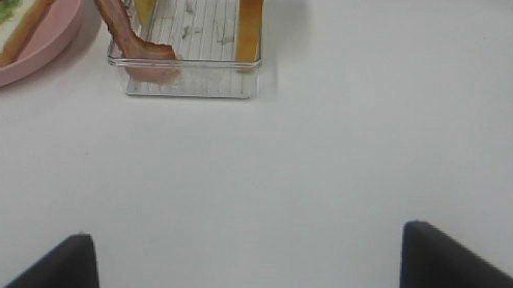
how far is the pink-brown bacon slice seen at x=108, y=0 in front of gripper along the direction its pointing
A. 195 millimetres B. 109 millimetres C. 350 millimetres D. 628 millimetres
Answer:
C. 350 millimetres
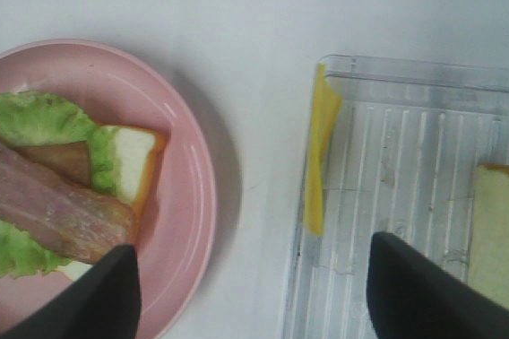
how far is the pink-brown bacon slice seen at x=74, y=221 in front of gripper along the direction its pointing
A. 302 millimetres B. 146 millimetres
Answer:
B. 146 millimetres
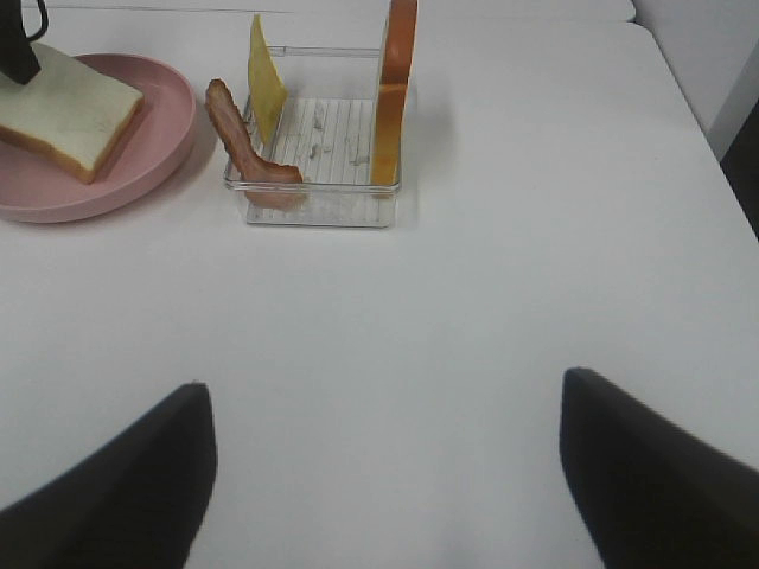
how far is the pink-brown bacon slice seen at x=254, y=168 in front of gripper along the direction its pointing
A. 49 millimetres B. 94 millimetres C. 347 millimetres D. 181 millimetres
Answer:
C. 347 millimetres
